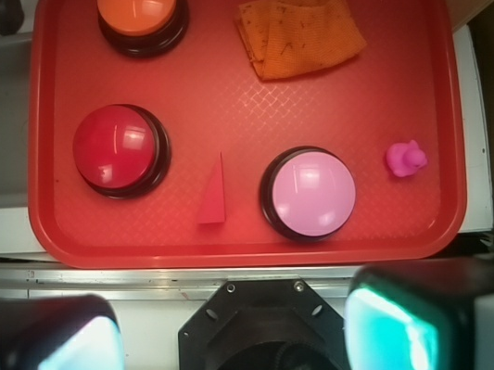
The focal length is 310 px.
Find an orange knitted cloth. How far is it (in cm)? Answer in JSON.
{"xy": [297, 29], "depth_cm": 27.3}
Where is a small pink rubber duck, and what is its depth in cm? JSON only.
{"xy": [405, 159], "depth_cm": 26.5}
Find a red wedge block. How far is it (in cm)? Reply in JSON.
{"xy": [213, 197], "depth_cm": 26.7}
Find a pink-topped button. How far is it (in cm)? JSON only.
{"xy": [312, 192], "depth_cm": 24.8}
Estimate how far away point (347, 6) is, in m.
0.275
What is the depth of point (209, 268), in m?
0.276
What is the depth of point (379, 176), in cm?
28.1
